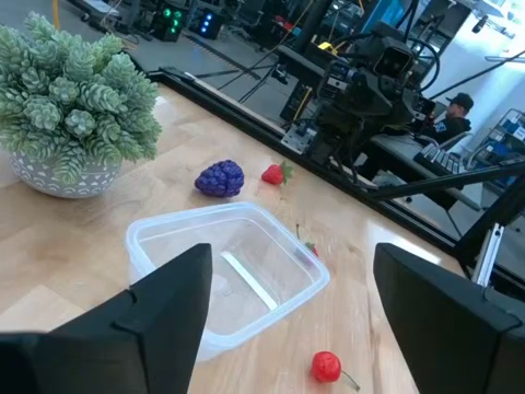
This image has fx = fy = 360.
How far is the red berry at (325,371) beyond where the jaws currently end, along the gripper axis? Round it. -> ~5 in.
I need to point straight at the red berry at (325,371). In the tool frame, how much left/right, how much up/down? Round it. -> Right 2 in, down 7 in.
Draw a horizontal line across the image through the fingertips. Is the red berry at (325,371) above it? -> No.
